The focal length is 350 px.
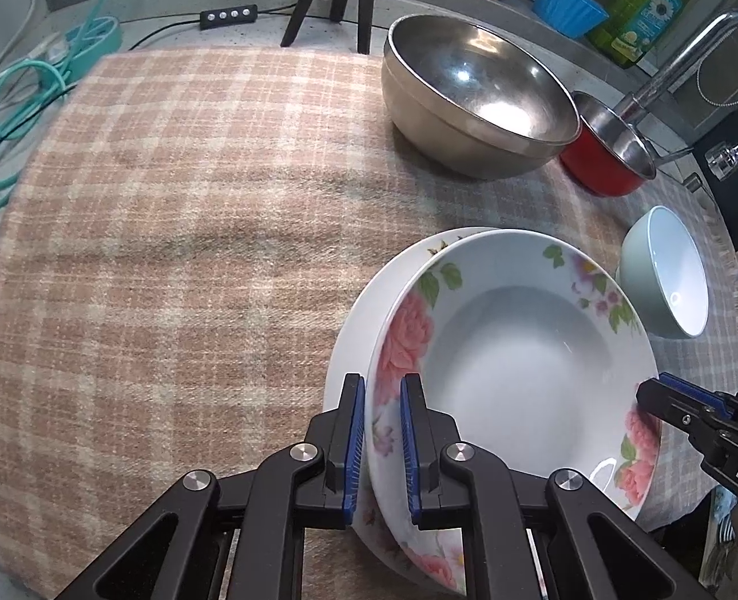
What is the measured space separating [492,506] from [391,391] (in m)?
0.068

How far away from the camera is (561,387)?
168 millimetres

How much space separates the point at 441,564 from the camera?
10.2 centimetres

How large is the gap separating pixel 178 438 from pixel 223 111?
0.686 ft

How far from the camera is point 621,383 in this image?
0.528ft

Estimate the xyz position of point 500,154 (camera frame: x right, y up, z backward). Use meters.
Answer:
(0.074, 0.082, -0.176)

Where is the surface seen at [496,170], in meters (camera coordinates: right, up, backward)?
(0.079, 0.080, -0.198)

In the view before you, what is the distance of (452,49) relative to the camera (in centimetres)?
21.7

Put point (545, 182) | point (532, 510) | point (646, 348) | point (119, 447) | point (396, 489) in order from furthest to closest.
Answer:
point (545, 182) → point (646, 348) → point (119, 447) → point (396, 489) → point (532, 510)

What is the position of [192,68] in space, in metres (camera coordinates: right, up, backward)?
(-0.150, 0.190, -0.219)

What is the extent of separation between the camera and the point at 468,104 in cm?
23.1

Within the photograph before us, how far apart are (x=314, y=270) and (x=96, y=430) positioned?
149 mm

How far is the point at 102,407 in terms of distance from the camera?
5.33 inches

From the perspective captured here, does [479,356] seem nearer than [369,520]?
No

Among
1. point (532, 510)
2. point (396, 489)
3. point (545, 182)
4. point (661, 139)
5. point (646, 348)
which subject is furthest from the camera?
point (661, 139)

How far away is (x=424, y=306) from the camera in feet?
0.458

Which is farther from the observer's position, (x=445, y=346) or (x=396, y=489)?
(x=445, y=346)

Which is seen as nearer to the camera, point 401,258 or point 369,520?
point 369,520

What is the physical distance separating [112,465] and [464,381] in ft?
0.597

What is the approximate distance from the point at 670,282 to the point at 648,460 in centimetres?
18.0

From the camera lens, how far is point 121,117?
0.615 ft

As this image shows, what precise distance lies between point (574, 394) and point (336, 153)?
206 mm

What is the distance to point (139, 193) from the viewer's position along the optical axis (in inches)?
6.85
